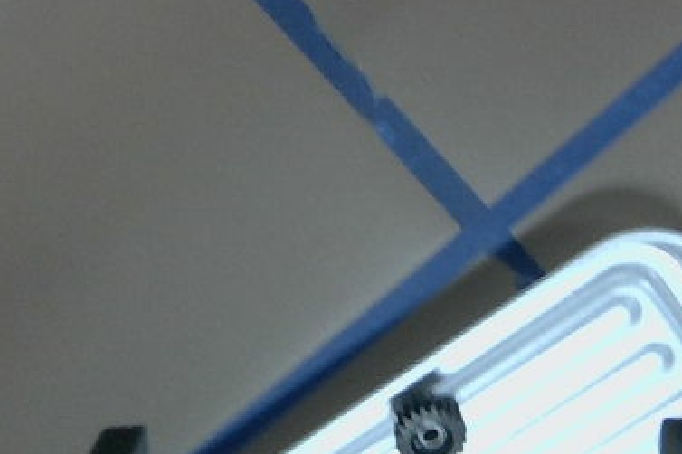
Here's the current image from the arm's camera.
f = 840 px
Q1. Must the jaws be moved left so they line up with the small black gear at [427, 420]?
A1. No

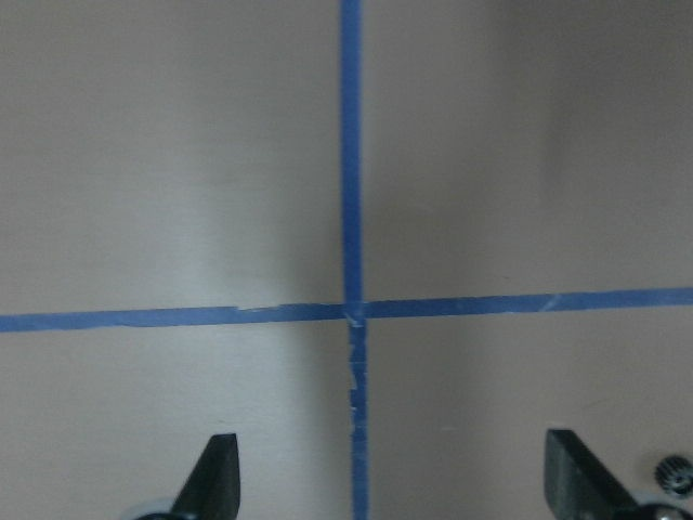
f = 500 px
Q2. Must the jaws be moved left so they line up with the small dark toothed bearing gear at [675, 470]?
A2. No

